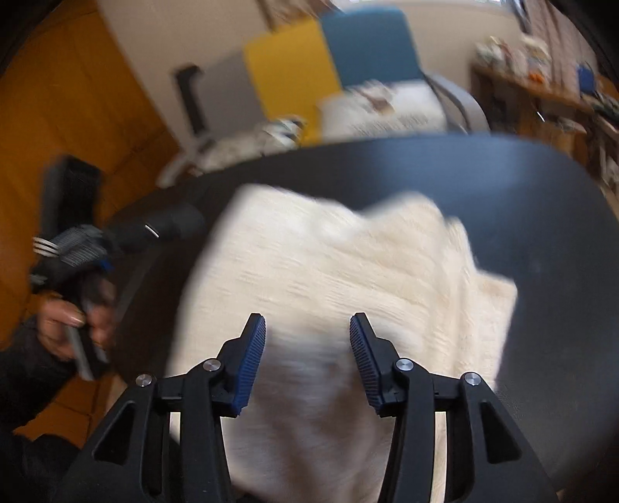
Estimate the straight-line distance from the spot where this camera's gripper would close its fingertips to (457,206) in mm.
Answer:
299

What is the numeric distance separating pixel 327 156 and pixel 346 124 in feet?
1.60

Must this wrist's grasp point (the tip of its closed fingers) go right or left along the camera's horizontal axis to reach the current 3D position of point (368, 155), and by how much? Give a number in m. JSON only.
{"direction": "right", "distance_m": 0.126}

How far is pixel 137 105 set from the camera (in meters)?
1.12

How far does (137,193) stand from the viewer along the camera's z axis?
4.090 ft

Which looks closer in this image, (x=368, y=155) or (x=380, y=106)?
(x=368, y=155)

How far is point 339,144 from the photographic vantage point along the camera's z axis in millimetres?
519

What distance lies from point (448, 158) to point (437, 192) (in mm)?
114

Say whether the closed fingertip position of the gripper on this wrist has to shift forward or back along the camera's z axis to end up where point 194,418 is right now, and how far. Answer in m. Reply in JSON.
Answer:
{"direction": "back", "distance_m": 0.072}

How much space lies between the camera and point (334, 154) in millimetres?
493

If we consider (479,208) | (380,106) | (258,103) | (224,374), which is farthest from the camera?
(258,103)

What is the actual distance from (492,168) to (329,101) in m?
0.89

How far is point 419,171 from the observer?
0.37 m

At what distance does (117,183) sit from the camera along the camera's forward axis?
109.7cm

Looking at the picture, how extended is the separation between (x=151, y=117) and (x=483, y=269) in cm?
200.3

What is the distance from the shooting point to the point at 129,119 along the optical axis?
1.09 m

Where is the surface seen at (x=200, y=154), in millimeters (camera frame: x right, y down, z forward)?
(-613, -608, 1181)

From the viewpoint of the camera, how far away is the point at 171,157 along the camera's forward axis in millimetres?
1469

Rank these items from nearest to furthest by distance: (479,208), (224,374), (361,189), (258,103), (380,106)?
1. (224,374)
2. (479,208)
3. (361,189)
4. (380,106)
5. (258,103)

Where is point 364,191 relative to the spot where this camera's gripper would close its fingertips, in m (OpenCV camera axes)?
(0.095, -0.151, 0.252)

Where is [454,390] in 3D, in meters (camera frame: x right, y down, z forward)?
(0.058, 0.052, 0.071)

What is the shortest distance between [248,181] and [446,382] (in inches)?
22.36

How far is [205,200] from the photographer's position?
57.9 centimetres

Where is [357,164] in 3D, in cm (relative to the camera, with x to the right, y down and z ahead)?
(10.0, -18.8, 43.9)

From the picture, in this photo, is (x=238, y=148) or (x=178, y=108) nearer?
(x=238, y=148)

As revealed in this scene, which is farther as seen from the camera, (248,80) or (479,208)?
(248,80)

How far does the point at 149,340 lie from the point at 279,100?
3.965ft
